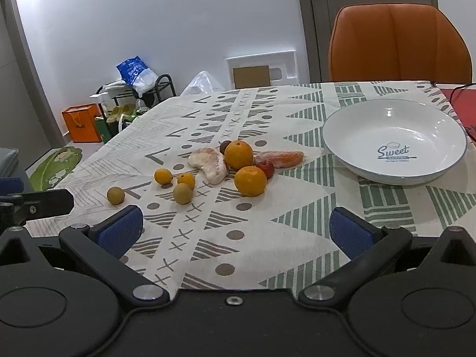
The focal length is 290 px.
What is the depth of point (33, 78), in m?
2.252
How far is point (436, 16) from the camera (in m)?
0.702
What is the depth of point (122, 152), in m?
0.539
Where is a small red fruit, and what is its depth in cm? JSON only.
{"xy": [266, 166], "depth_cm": 38.1}
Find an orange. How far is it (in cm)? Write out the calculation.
Location: (251, 181)
Endpoints: (234, 181), (266, 181)
Size in the image = 266 - 234 = 32 px
Real size: about 4.0 cm
Distance = focal length * real size / size in the image = 290 * 4.0 / 32 = 36.2 cm
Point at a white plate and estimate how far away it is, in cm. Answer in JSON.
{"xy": [397, 142], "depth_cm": 38.3}
